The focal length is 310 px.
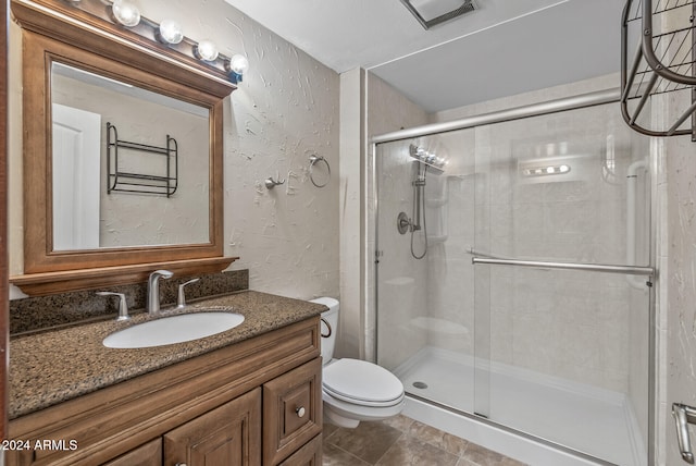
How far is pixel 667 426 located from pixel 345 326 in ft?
5.36

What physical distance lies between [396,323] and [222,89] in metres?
1.93

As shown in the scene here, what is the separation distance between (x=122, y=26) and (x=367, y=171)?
1.47 m

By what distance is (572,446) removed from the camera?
5.21 ft

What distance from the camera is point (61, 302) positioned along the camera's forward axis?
102 cm

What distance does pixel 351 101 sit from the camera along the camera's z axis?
215 centimetres

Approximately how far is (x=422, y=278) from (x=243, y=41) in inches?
81.6

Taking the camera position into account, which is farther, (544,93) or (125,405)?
(544,93)

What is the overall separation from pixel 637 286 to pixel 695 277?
1.11 metres

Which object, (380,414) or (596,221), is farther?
(596,221)

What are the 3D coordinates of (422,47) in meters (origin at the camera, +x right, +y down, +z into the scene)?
(0.46, -1.14, 1.90)

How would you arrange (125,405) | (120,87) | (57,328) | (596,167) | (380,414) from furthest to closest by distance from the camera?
1. (596,167)
2. (380,414)
3. (120,87)
4. (57,328)
5. (125,405)

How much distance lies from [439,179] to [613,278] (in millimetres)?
1331

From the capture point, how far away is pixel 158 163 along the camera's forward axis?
50.6 inches

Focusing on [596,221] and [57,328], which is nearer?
[57,328]

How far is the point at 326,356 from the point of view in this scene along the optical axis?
1825mm

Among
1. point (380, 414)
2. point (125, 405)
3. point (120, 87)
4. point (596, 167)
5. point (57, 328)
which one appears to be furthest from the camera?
point (596, 167)

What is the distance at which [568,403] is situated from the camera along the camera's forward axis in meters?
2.09

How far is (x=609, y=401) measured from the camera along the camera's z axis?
208cm

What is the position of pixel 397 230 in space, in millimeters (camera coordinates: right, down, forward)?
(384, -21, 2406)

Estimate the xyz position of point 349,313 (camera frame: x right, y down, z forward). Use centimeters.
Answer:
(1, 57, 220)

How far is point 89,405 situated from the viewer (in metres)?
0.66

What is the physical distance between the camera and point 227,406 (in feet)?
2.98
